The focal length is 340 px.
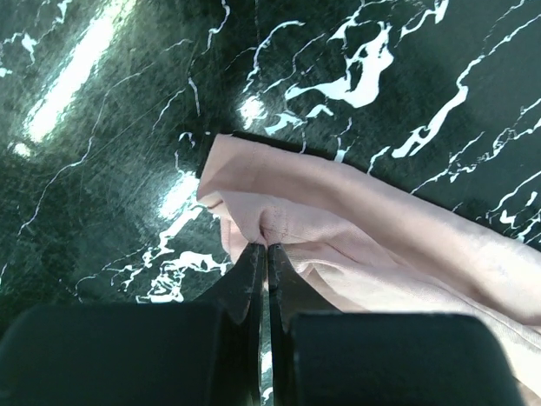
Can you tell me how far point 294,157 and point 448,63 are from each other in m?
0.094

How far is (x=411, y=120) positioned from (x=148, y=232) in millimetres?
159

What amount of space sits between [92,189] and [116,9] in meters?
0.083

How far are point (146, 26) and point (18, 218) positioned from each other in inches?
4.51

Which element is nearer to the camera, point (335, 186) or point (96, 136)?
point (96, 136)

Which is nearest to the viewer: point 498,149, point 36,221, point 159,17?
point 159,17

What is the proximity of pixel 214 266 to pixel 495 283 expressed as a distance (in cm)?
20.1

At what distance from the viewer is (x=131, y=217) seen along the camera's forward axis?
0.182 meters

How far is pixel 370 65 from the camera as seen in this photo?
6.63 inches

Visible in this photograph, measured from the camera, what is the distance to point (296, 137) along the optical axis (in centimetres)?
17.9

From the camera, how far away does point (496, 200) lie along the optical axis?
229 millimetres

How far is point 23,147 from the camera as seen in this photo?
0.154 m

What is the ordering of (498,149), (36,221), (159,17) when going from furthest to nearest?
(498,149) → (36,221) → (159,17)

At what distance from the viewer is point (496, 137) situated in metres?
0.205

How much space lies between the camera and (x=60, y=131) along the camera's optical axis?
155 millimetres

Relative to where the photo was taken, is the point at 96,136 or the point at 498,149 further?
the point at 498,149

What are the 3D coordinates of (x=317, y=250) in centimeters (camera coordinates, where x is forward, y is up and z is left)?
(18.0, -2.6, -2.5)

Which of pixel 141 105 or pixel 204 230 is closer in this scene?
pixel 141 105

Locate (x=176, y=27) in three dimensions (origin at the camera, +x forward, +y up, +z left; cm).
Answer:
(14.4, 7.5, 4.0)

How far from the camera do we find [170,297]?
0.213 meters

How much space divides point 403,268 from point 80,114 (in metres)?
0.198

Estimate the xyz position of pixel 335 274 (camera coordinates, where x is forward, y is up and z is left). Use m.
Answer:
(0.193, -0.041, -0.037)

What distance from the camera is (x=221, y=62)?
0.505 ft
